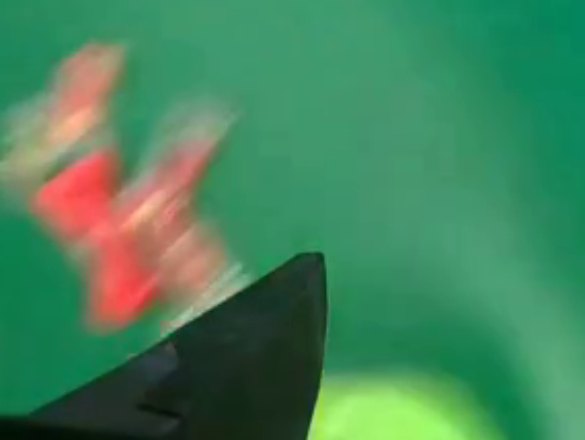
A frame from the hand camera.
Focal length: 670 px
Q1. Please report the distance between the lens and the surface at x=306, y=280. Roughly is fine.
A1. Close to 9 centimeters.

Q2. Please report the distance between the lens and the surface at x=575, y=25. Roughly is fine.
A2. Close to 29 centimeters.

Q3. Please report the distance between the lens and the surface at x=204, y=280. Roughly is fine.
A3. Close to 36 centimeters.

Q4. Please report the distance between the lens and the surface at x=107, y=272. Roughly is fine.
A4. Close to 39 centimeters.

Q5. Please report the distance between the lens and the surface at x=339, y=161. Roughly is fine.
A5. Close to 34 centimeters.

Q6. Please report the distance between the lens and the surface at x=432, y=264. Roughly is fine.
A6. Close to 32 centimeters.

Q7. Depth estimate for the surface at x=60, y=210, please. Roughly is fine.
A7. The surface at x=60, y=210 sits about 40 centimeters away.

Q8. Now find how far the surface at x=306, y=280 is from the surface at x=60, y=210. Roughly is fine.
A8. approx 33 centimeters

